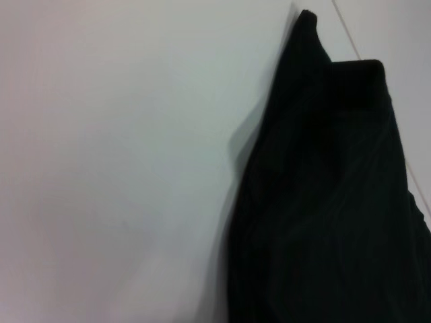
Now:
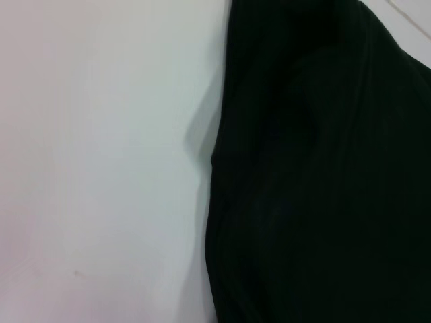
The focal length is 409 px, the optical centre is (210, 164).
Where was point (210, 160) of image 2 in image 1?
[244, 168]
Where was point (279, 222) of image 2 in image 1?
[288, 238]
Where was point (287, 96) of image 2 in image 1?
[320, 136]
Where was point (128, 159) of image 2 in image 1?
[189, 140]
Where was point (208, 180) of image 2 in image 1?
[237, 184]
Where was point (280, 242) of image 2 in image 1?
[284, 256]
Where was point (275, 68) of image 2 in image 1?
[309, 113]
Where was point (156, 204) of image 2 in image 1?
[199, 187]
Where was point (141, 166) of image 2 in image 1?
[196, 149]
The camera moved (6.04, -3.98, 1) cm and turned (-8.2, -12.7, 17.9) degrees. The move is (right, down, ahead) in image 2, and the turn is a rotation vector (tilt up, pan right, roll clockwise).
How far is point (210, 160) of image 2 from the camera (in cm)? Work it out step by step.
In image 1: (244, 168)
Lens distortion: small
With the camera's turn undone = (244, 168) rotated by (8.2, 12.7, -17.9) degrees = (328, 83)
Shift in x = 328 − 210 = 118 px
Pixels from centre = 328 − 210 = 118 px
Depth = (focal length × move right − pixels from centre × move ahead) / shift = (409 × 6.04 − 118 × 1) / 118 = (2470.36 − 118) / 118 = 2352.36 / 118 = 19.9 cm
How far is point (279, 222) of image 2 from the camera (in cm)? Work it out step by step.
In image 1: (288, 238)
Lens distortion: small
With the camera's turn undone = (288, 238) rotated by (8.2, 12.7, -17.9) degrees = (396, 139)
Shift in x = 396 − 279 = 117 px
Pixels from centre = 396 − 210 = 186 px
Depth = (focal length × move right − pixels from centre × move ahead) / shift = (409 × 6.04 − 186 × 1) / 117 = (2470.36 − 186) / 117 = 2284.36 / 117 = 19.5 cm
